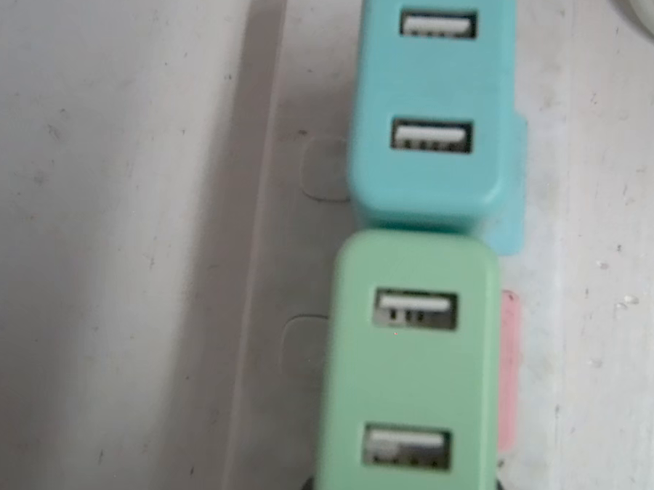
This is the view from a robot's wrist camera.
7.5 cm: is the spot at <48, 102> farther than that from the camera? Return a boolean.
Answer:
true
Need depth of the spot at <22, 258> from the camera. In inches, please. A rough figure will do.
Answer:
It's about 7 in away.
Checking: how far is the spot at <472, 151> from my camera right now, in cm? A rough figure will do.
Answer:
Approximately 7 cm.
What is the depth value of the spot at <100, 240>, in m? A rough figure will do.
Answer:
I'd say 0.17 m.
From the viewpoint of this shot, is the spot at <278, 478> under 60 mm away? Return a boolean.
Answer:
false
